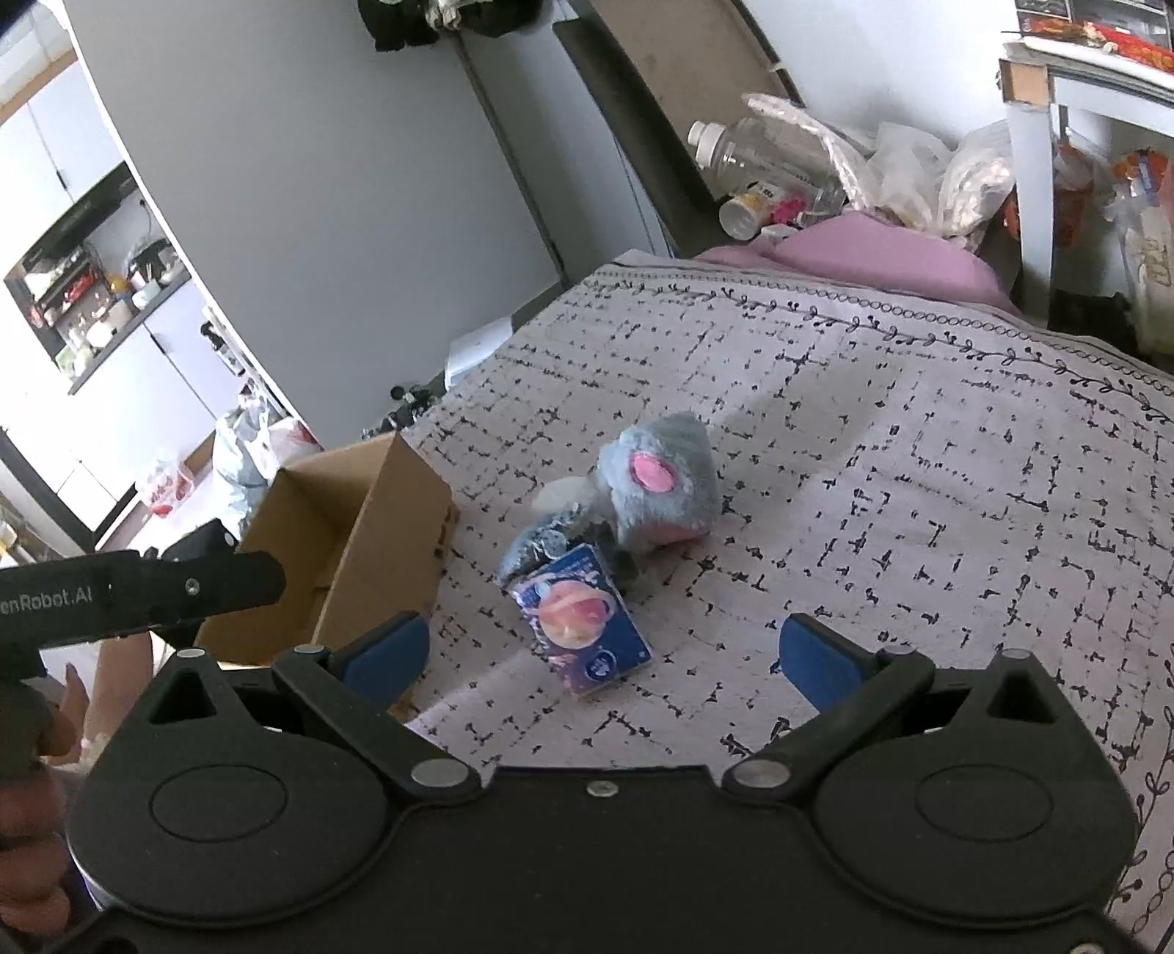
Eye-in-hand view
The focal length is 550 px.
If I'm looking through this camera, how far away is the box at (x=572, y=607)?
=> That's 28.9 cm.
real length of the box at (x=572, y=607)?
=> Roughly 7.3 cm.
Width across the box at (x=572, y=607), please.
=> Something like 5.1 cm.
